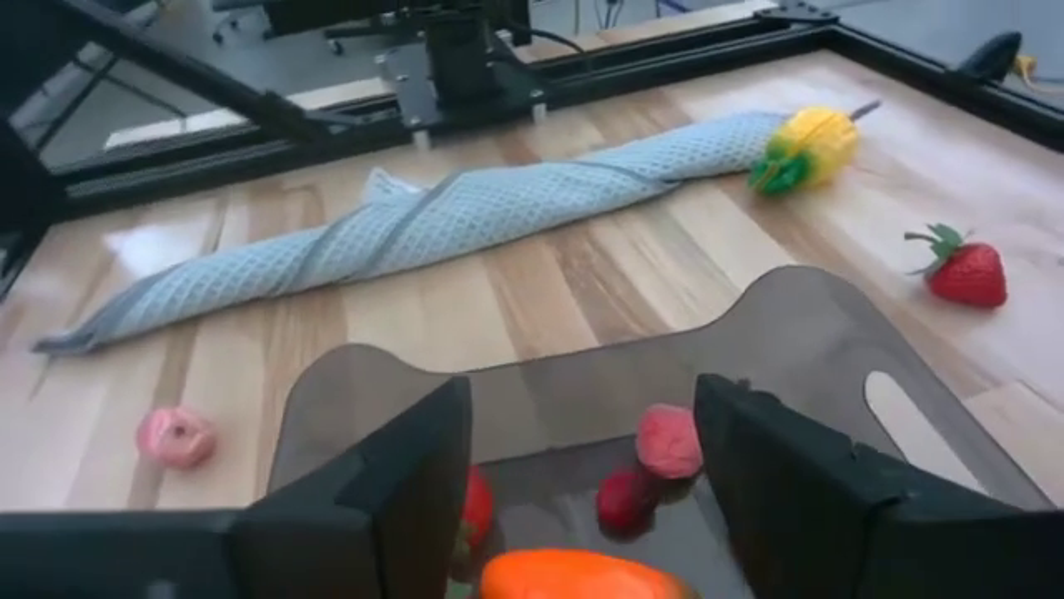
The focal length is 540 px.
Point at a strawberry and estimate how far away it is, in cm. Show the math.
Location: (966, 273)
Opposite edges: (942, 296), (966, 243)
Span in pixels = √((966 - 942)² + (296 - 243)²) = 58 px
Actual span ≈ 2.8 cm
Distance = focal length × actual span / span in pixels = 540 × 2.8 / 58 = 26.1 cm
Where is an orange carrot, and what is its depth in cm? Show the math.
Location: (534, 573)
Opposite edges: (482, 574), (665, 574)
Span in pixels = 665 - 482 = 183 px
Actual span ≈ 5.9 cm
Distance = focal length × actual span / span in pixels = 540 × 5.9 / 183 = 17.4 cm
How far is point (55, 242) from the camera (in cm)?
41.2
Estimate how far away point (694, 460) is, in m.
0.211
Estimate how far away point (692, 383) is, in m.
0.219
